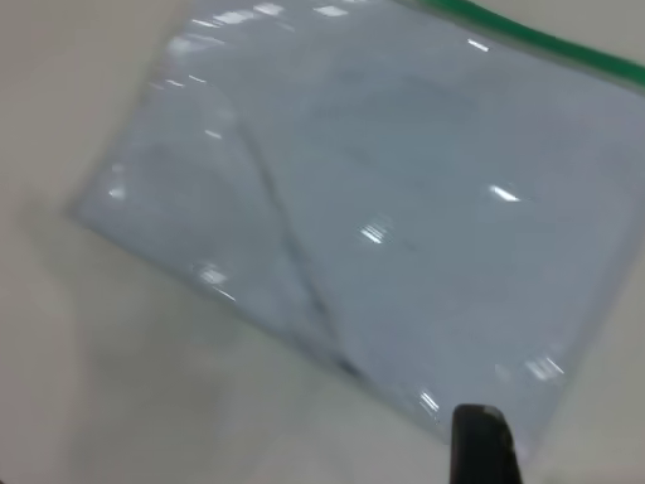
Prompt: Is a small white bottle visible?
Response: No

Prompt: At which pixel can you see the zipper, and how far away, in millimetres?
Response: (517, 30), 448 millimetres

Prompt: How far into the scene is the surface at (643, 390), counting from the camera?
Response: 376 millimetres

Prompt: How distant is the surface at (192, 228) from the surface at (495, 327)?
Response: 188 millimetres

